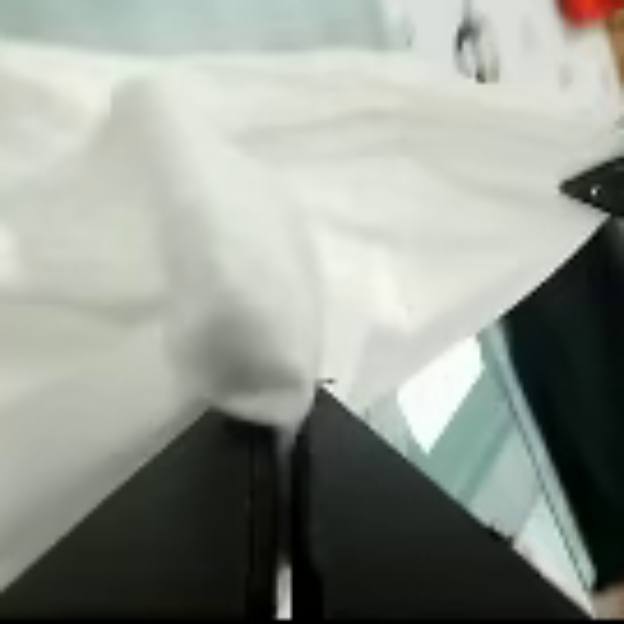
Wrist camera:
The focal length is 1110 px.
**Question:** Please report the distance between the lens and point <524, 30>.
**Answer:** 113.6 centimetres

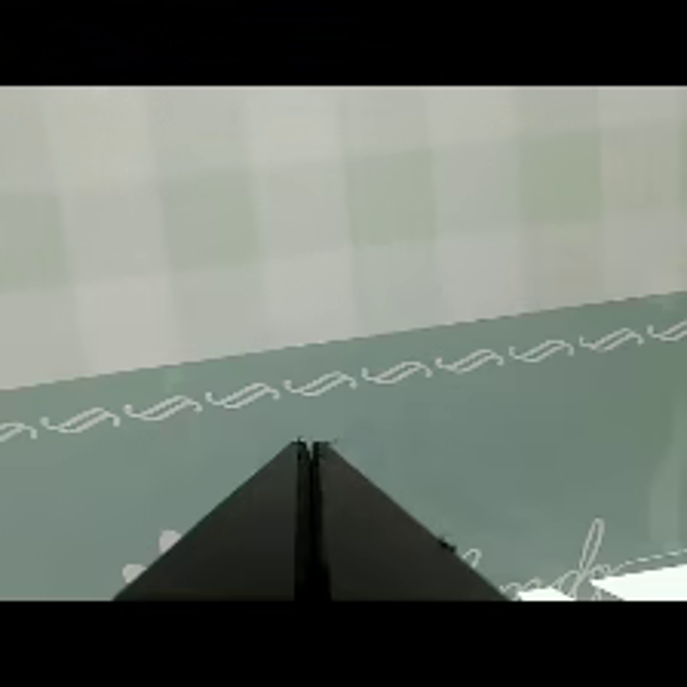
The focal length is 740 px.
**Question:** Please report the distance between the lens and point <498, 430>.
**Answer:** 34.7 centimetres

